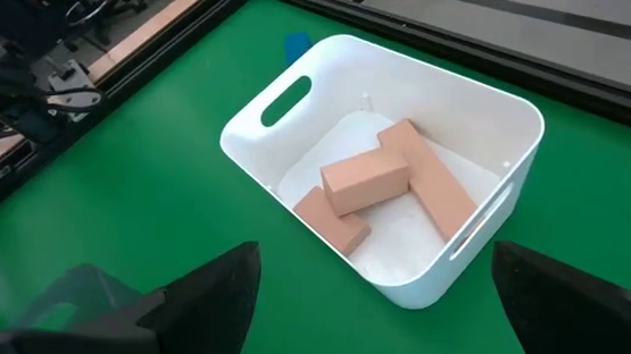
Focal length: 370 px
Prompt: In the gripper's own coordinates, how far up or down is the white bin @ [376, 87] from its approach axis?
A) up by 2.9 cm
B) down by 2.9 cm
Response: A) up by 2.9 cm

Prompt: how far left-right is the white bin relative to the hand
A) left by 2.2 cm
B) right by 2.2 cm
Response: B) right by 2.2 cm

Prompt: How far does the TCP still need to travel forward to reach the level of the white bin?
A) 23.5 cm
B) 15.4 cm
C) 35.9 cm
Response: A) 23.5 cm

